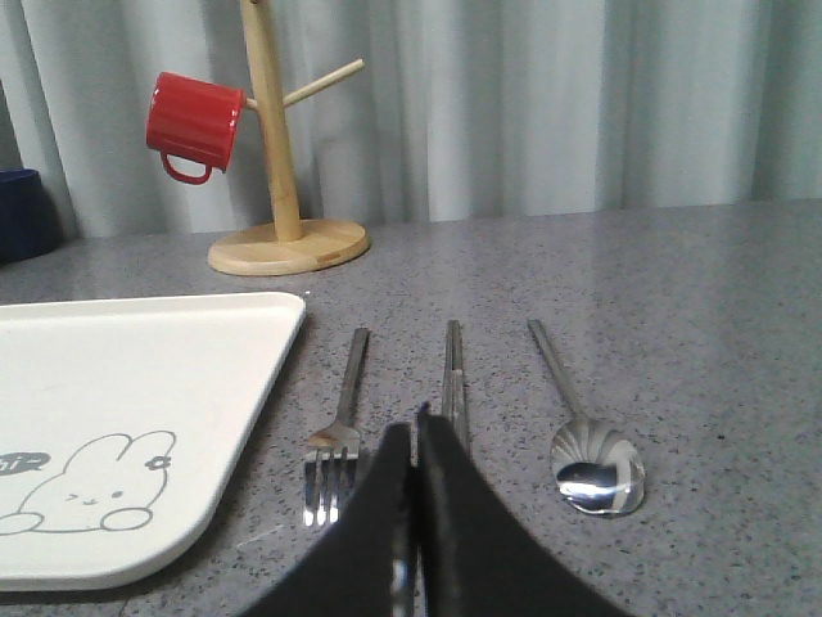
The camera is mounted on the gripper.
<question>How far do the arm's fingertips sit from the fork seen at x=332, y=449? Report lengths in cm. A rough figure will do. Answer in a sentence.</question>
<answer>The separation between the fingertips and the fork seen at x=332, y=449 measures 16 centimetres.</answer>
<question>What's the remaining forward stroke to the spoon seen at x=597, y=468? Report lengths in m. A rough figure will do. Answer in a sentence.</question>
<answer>In the pointing direction, the distance still to close between the jaws and the spoon seen at x=597, y=468 is 0.12 metres.</answer>
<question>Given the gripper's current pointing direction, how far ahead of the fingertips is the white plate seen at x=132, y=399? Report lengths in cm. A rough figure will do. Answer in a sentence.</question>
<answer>The forward offset of the white plate seen at x=132, y=399 from the gripper's fingertips along the gripper's pointing direction is 21 centimetres.</answer>
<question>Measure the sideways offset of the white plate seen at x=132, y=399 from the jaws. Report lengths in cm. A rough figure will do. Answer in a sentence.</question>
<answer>I need to move sideways to line up with the white plate seen at x=132, y=399, and the move is 16 centimetres left.</answer>
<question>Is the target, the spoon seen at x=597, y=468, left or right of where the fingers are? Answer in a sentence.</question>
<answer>Relative to my fingers, the spoon seen at x=597, y=468 is on my right.</answer>
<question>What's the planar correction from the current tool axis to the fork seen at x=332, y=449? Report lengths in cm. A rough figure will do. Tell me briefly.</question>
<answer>Move the gripper 4 centimetres left and 9 centimetres down.</answer>
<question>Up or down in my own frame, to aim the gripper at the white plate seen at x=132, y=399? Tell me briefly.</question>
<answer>You'd move down.</answer>
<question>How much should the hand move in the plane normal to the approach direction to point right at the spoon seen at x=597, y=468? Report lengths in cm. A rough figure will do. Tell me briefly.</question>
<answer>You'd move 7 centimetres right and 9 centimetres down.</answer>
